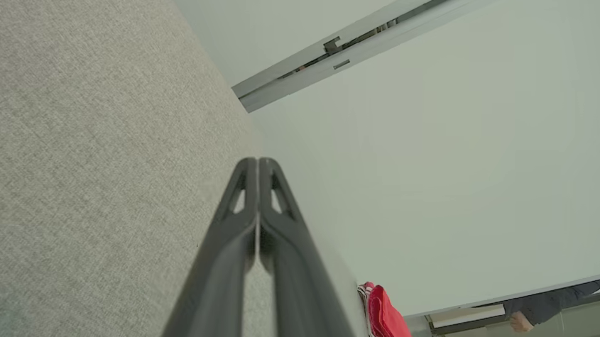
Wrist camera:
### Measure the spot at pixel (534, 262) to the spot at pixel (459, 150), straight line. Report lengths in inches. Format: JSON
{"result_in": 19.0}

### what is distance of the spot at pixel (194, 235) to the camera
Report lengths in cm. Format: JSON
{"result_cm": 26.0}

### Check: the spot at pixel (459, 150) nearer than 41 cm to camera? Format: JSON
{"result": false}

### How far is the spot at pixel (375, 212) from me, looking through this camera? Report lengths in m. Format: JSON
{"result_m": 0.995}

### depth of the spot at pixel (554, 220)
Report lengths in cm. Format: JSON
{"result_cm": 100.1}

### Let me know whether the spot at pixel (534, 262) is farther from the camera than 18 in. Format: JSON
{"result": true}

